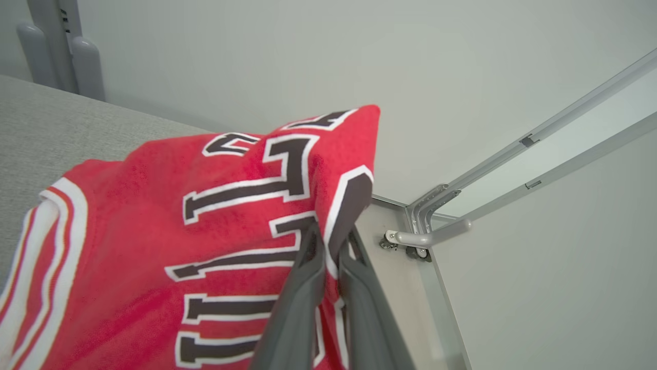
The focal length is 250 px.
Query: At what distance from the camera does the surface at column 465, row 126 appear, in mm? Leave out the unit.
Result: 625
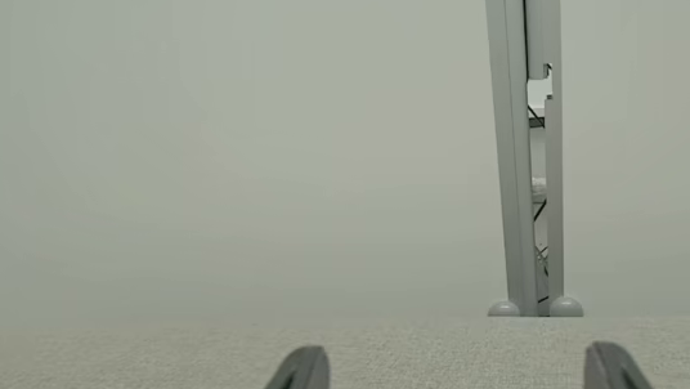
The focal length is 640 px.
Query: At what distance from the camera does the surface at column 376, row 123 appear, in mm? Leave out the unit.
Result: 676
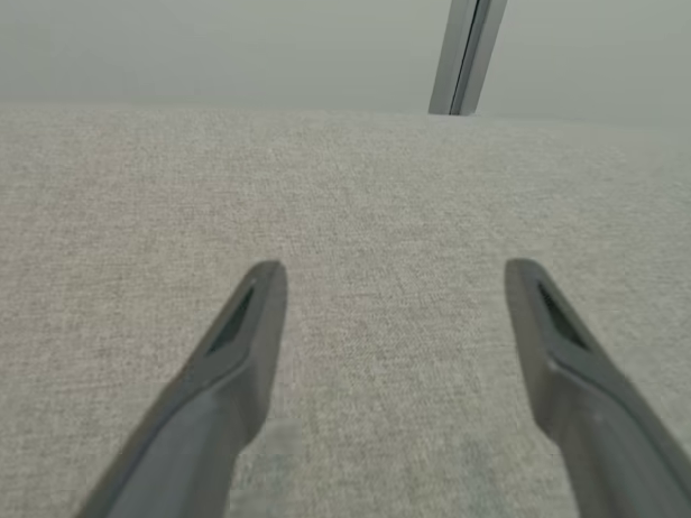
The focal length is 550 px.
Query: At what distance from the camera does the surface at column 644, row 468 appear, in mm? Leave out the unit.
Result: 62
